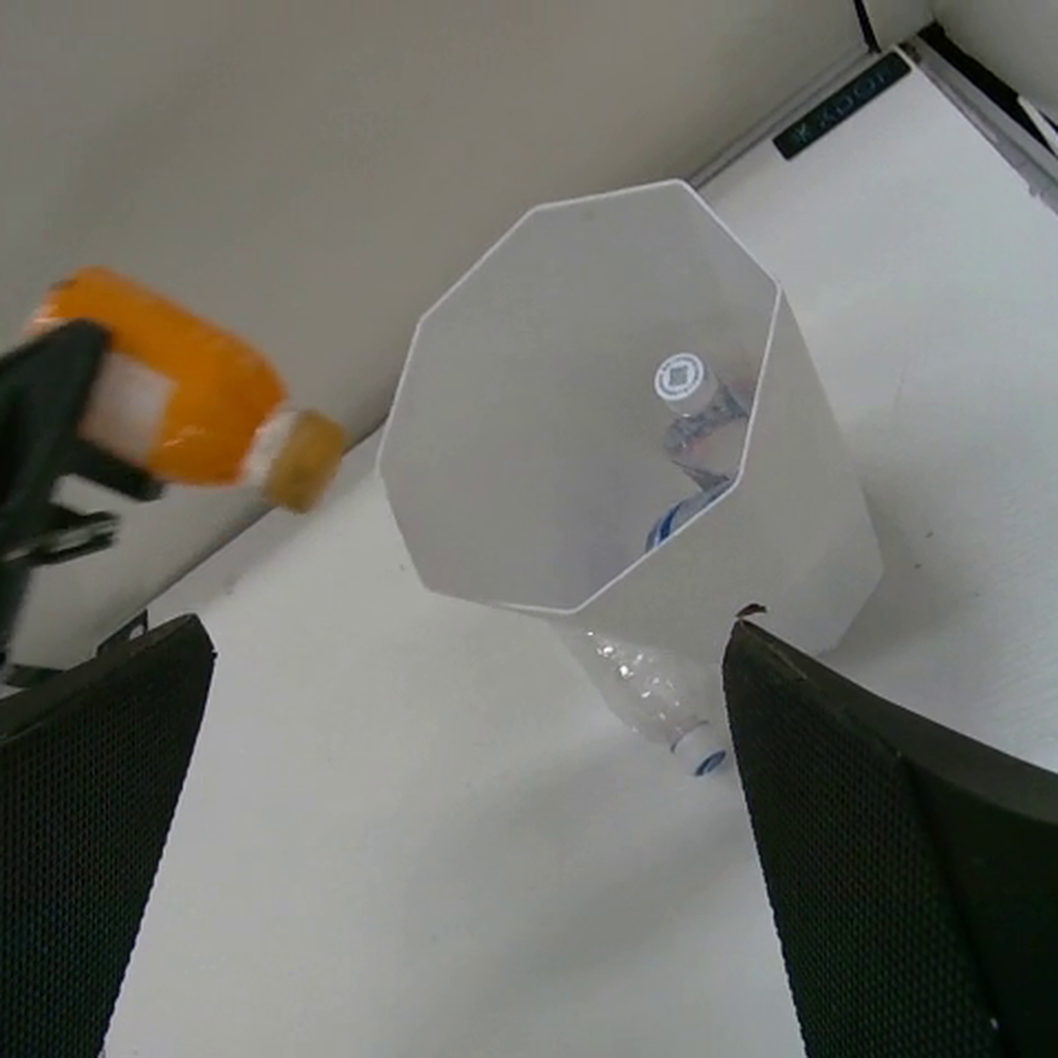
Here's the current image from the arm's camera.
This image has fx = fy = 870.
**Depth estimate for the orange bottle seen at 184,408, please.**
31.9 cm from the camera.

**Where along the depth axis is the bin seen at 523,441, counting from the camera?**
Approximately 53.5 cm.

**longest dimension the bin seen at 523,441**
Around 32.9 cm, longest side.

